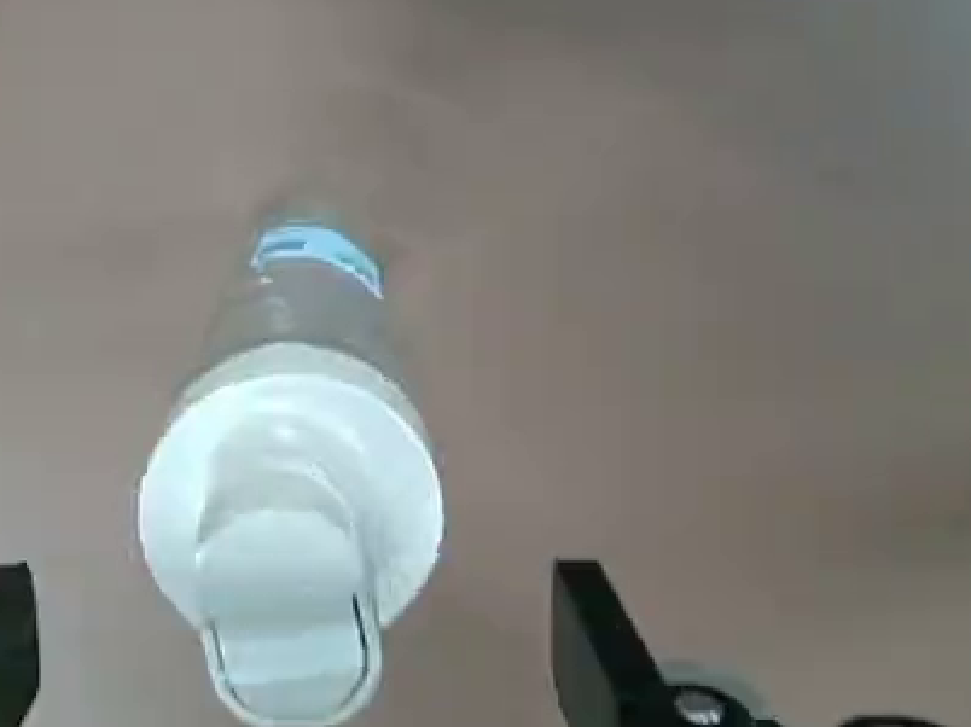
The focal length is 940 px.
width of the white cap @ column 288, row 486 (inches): 2.3
